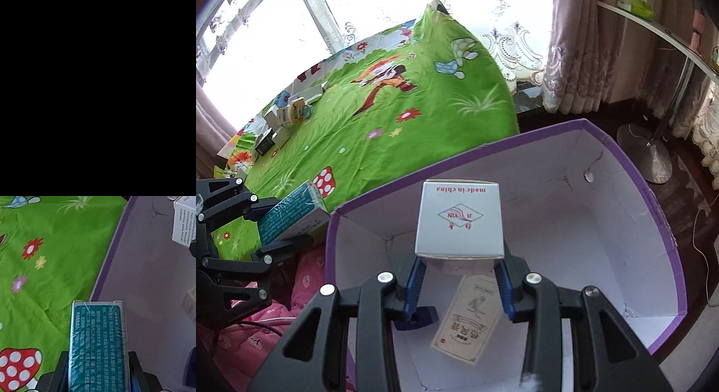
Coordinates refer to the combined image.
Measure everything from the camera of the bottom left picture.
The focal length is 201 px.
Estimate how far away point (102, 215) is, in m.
0.23
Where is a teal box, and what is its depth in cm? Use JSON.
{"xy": [98, 362], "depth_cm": 9.6}
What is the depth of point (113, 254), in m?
0.21
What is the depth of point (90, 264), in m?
0.21
